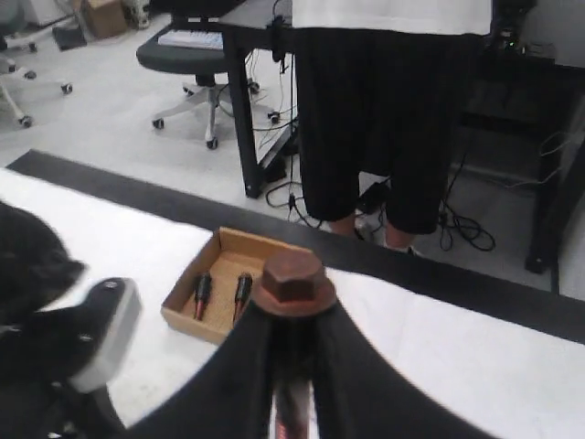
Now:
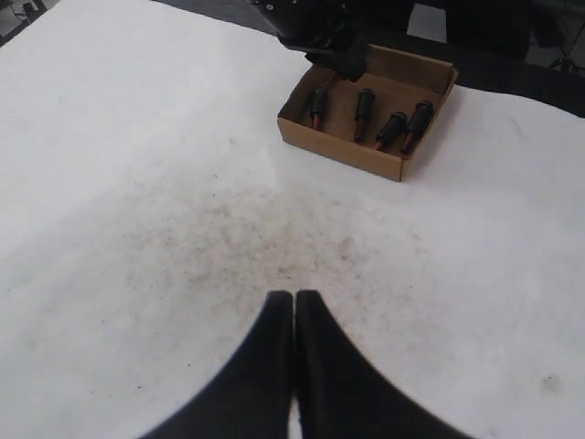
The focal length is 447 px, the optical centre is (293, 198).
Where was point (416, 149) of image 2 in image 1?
hidden
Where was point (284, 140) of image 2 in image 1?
[169, 326]
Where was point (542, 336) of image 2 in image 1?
out of view
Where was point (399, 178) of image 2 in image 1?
hidden
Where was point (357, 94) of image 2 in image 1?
[238, 277]
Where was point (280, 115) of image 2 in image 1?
[163, 305]
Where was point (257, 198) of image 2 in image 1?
[137, 389]
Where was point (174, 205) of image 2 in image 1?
hidden
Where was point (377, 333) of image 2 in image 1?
out of view
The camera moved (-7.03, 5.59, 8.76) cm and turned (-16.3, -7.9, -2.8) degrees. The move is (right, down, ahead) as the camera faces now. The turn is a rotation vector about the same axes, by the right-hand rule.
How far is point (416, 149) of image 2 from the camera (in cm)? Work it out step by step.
Same point in image 1: hidden, so can't triangulate
Estimated depth ≈ 47.6 cm
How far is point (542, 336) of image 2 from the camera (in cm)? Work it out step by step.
Same point in image 1: out of view, so can't triangulate
Estimated depth ≈ 38.5 cm
